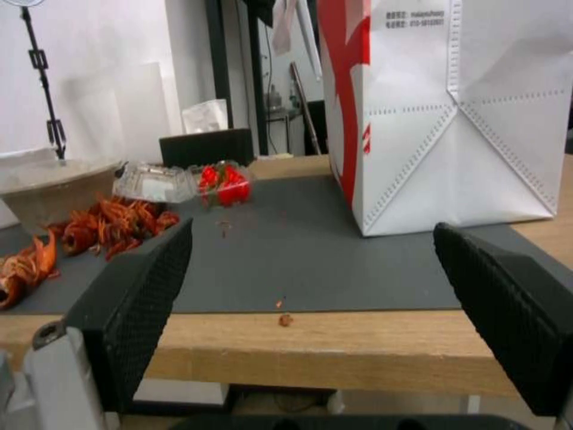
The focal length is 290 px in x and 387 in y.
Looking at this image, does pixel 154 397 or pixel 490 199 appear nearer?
pixel 490 199

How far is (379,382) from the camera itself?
0.172 metres

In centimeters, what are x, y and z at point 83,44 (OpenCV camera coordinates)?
(-61.1, -38.5, 85.0)

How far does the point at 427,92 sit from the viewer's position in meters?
0.277

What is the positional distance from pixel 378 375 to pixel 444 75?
22.2cm

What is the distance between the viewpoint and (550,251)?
0.818 feet

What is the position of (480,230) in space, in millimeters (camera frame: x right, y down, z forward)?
(196, 10, 296)

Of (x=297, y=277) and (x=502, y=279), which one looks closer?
(x=502, y=279)

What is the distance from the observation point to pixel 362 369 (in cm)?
17.3

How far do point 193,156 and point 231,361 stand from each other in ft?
2.104

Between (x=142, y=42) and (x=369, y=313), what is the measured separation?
2.921 ft

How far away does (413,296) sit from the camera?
0.212 metres

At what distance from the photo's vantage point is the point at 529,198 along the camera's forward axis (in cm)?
29.4

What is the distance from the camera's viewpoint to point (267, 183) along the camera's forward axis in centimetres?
58.5

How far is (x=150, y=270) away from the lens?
0.277 feet

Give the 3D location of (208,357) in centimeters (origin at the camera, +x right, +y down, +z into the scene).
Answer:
(-5.3, 7.0, 19.3)

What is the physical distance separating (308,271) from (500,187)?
0.209 meters

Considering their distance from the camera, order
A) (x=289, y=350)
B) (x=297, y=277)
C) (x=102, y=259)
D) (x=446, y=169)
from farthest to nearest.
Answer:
(x=102, y=259), (x=446, y=169), (x=297, y=277), (x=289, y=350)

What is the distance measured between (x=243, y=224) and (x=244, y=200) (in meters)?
0.098

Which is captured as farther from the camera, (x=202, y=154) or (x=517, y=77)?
(x=202, y=154)

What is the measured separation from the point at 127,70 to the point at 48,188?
1.759 ft

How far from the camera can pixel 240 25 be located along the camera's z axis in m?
1.099

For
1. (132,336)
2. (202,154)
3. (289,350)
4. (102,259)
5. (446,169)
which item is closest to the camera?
(132,336)
